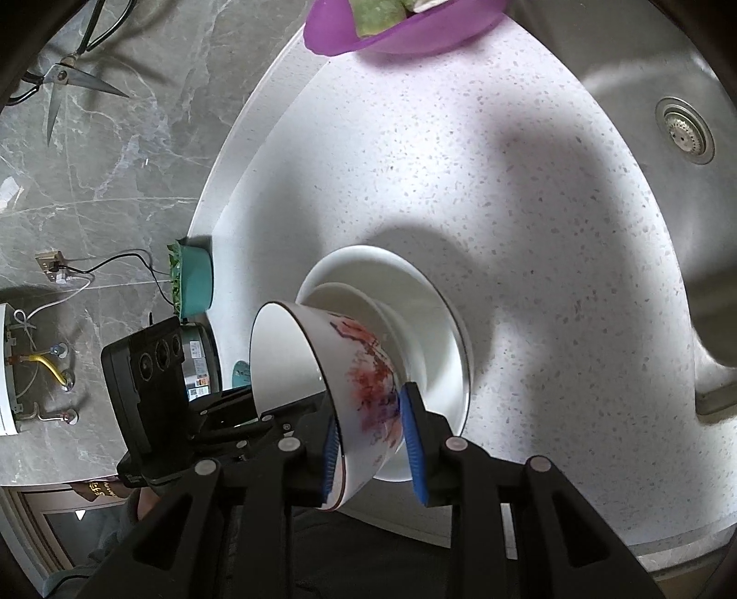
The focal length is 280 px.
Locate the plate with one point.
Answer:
[438, 313]

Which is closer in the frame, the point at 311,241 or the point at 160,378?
the point at 160,378

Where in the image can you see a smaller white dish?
(350, 300)

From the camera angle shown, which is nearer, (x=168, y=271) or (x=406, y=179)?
(x=406, y=179)

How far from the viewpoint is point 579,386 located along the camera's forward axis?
116 millimetres

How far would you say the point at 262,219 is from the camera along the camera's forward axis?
1.112ft

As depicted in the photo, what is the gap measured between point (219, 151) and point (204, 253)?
10.00 inches

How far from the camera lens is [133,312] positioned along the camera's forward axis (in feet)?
1.896

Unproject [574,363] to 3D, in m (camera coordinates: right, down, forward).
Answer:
(0.111, 0.024, 0.118)

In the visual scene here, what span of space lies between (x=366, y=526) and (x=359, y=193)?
0.321 m

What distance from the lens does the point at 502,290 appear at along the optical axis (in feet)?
0.478

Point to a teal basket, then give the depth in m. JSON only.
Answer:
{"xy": [196, 281], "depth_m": 0.486}

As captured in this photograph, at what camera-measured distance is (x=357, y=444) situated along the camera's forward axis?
0.102 metres

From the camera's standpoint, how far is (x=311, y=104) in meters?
0.249

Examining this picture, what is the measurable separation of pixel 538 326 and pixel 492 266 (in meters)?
0.043

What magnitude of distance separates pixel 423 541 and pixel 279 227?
36.3 centimetres

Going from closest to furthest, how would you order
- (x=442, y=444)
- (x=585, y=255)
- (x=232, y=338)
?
(x=442, y=444), (x=585, y=255), (x=232, y=338)

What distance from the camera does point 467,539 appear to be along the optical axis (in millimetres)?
43

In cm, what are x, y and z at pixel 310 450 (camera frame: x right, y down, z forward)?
(-1.6, 3.9, 7.6)

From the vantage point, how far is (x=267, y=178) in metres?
0.325
